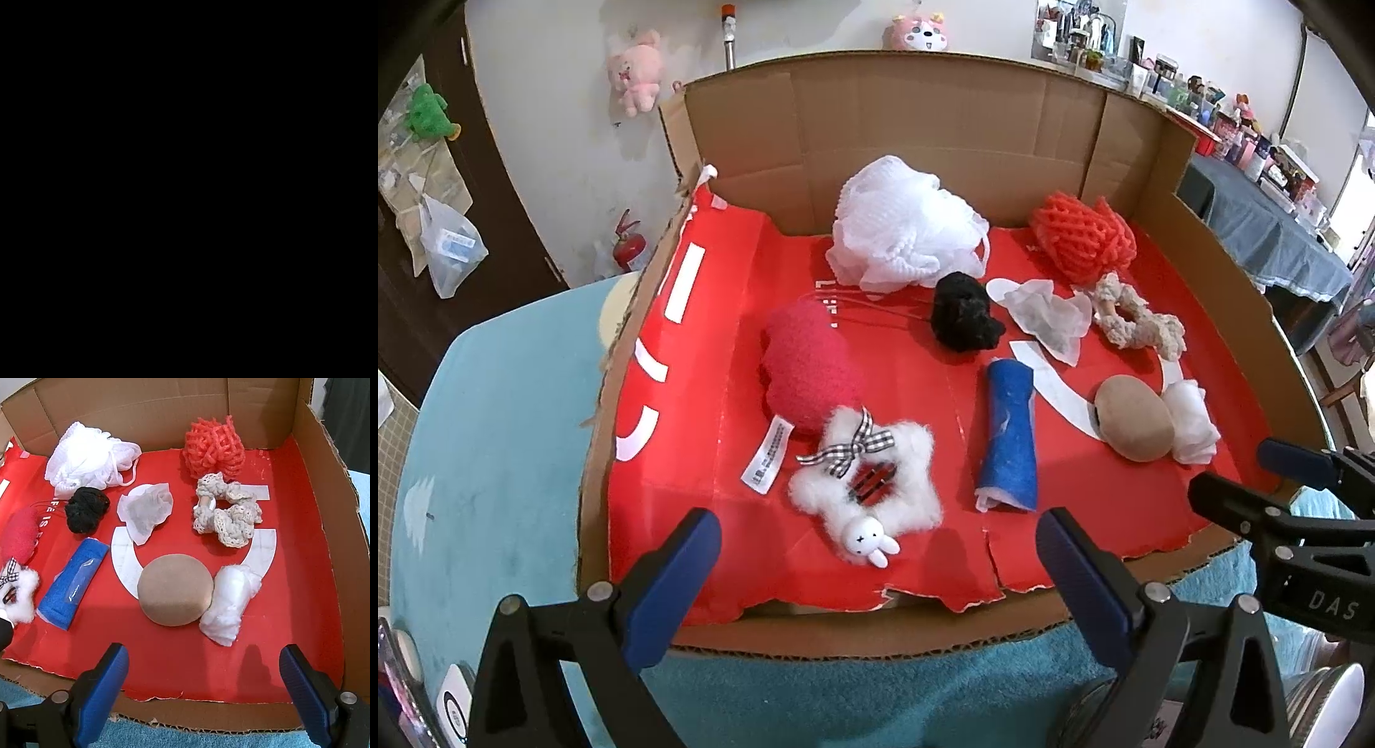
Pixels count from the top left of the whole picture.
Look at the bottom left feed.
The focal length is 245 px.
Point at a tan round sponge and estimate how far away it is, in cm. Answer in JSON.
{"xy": [175, 589], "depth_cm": 16.6}
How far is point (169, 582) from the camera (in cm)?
16.9
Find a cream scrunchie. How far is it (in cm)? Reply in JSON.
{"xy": [228, 512], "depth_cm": 17.3}
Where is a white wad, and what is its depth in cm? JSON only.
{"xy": [230, 601], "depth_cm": 14.5}
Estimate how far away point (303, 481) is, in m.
0.188
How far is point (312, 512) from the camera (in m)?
0.171
